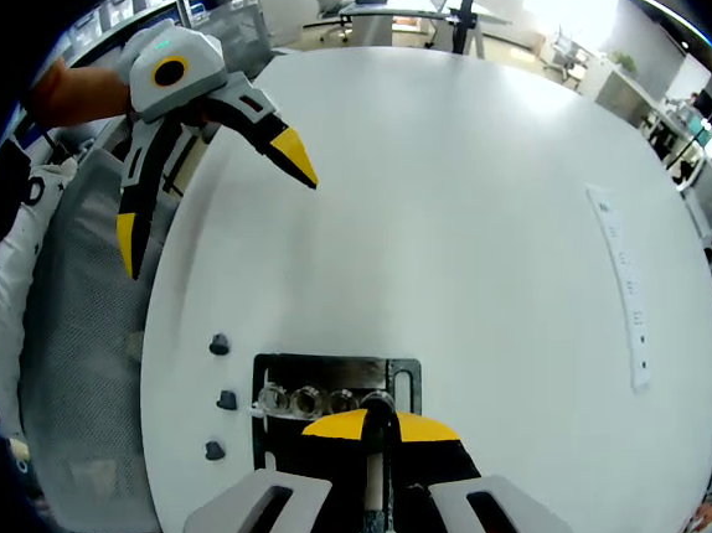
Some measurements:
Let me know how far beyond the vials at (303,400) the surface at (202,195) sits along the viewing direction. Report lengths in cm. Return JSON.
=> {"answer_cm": 14.3}
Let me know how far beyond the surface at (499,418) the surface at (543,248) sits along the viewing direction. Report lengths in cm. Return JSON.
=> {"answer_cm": 6.3}
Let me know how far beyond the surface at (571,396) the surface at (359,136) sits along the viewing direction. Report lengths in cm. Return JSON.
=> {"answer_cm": 14.2}
